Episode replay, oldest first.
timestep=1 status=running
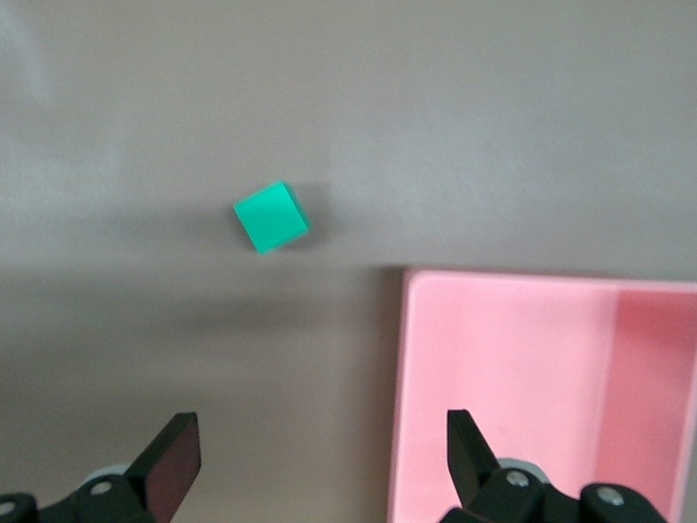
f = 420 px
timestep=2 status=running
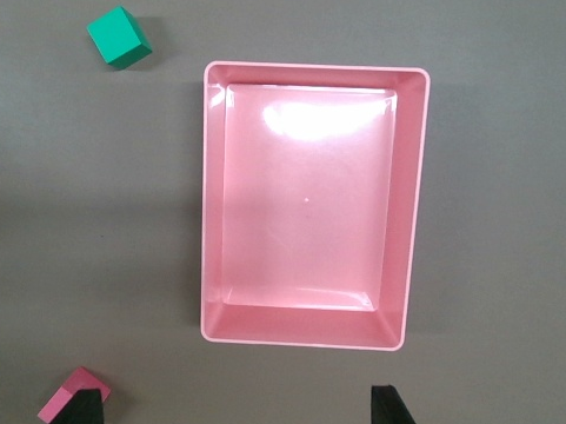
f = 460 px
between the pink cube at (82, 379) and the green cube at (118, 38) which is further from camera the pink cube
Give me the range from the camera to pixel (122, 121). about 59.4 cm
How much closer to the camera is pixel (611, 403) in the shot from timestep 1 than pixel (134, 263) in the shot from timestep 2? 20.1 cm
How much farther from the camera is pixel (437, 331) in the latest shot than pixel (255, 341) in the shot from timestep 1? 21.0 cm
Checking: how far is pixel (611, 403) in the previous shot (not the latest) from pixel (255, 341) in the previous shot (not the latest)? about 36.7 cm
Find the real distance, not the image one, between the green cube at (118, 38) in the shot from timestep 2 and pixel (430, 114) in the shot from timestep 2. about 39.1 cm
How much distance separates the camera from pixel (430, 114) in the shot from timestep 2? about 58.8 cm
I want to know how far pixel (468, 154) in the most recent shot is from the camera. about 59.6 cm
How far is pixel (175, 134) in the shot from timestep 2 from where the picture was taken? about 59.6 cm
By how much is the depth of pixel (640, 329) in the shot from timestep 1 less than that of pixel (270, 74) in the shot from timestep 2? 14.7 cm
